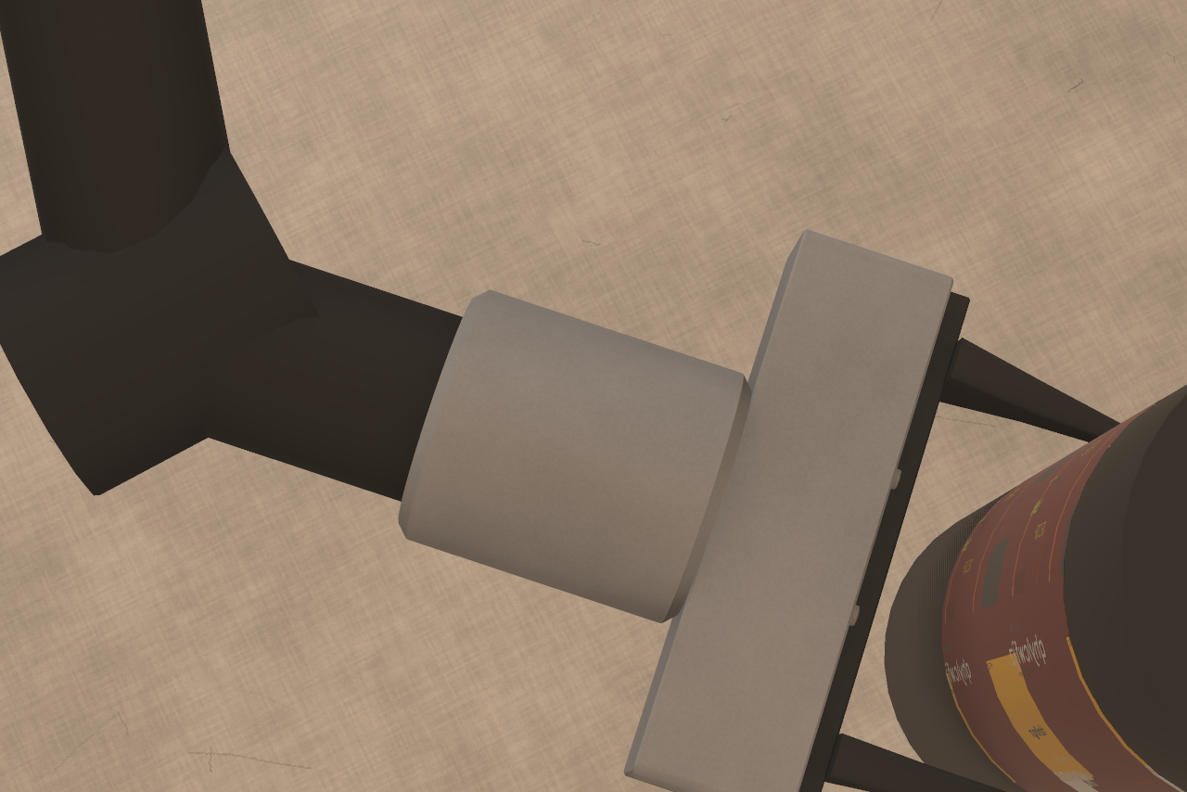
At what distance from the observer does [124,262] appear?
535mm

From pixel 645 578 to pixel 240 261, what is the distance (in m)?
0.12

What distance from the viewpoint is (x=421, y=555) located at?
2.823 feet

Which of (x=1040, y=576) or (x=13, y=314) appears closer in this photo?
(x=1040, y=576)

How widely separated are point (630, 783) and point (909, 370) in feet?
1.07

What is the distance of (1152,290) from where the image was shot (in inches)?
34.71

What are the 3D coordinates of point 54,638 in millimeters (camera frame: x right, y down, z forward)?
(-197, 89, 854)

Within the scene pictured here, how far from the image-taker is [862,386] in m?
0.55

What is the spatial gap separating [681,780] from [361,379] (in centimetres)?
11.8

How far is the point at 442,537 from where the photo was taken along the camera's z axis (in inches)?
21.55

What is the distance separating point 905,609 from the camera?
61.4cm

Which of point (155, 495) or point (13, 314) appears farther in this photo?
point (155, 495)

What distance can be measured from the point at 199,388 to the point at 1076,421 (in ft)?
0.69

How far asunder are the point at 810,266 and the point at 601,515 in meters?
0.08

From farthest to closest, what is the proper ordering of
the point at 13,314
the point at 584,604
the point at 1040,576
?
the point at 584,604
the point at 13,314
the point at 1040,576

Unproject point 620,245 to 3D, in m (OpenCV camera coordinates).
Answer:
(0.010, -0.057, 0.886)

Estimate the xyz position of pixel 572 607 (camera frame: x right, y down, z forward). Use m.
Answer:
(-0.008, 0.078, 0.856)

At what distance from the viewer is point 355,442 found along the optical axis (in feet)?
1.78

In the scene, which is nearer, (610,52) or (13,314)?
(13,314)

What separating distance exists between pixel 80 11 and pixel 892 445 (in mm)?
212

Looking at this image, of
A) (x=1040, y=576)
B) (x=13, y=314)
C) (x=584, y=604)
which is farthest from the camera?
(x=584, y=604)

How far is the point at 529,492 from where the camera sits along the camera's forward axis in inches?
21.00

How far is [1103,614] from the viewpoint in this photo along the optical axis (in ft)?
1.38
